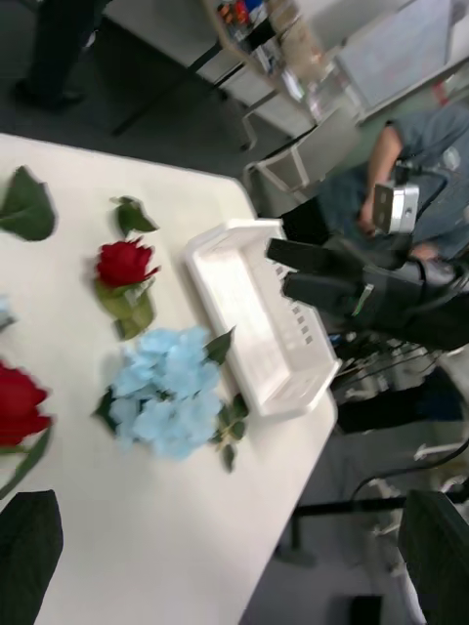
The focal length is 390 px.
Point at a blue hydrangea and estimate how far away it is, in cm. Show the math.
Location: (168, 392)
Edges: (161, 329), (168, 456)
Apparent span = sqrt((168 - 161)**2 + (456 - 329)**2) = 127 px
Actual span ~ 15.8 cm
Depth = focal length * actual span / apparent span = 390 * 15.8 / 127 = 48.5 cm
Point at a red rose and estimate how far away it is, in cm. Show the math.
Location: (121, 264)
Edges: (96, 268), (150, 258)
Apparent span = sqrt((150 - 96)**2 + (268 - 258)**2) = 55 px
Actual span ~ 7.5 cm
Depth = focal length * actual span / apparent span = 390 * 7.5 / 55 = 53.2 cm
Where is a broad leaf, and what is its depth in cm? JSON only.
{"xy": [26, 207], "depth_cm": 44.6}
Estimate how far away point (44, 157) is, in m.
0.524
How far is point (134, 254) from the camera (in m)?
0.525
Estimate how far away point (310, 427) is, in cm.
91.5
